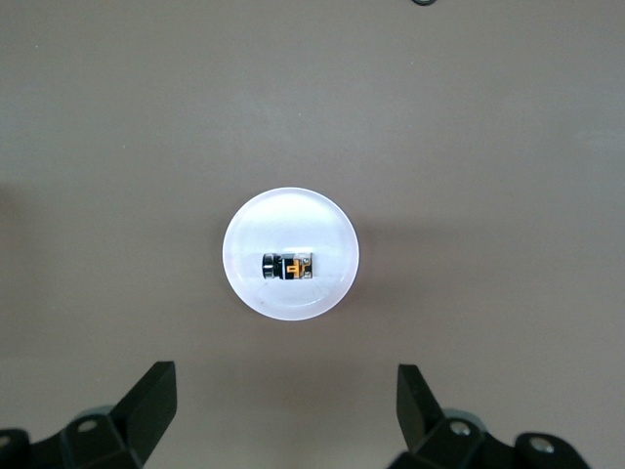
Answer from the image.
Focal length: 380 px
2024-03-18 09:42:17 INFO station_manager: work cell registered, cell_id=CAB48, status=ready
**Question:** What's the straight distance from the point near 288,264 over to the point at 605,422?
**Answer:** Around 528 mm.

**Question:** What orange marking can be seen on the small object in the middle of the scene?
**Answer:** A cross or plus-like shape

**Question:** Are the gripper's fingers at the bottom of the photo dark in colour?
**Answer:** Yes, they're black.

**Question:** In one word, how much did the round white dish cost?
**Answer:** Unknown

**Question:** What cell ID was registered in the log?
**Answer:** The registered cell ID is CAB48.

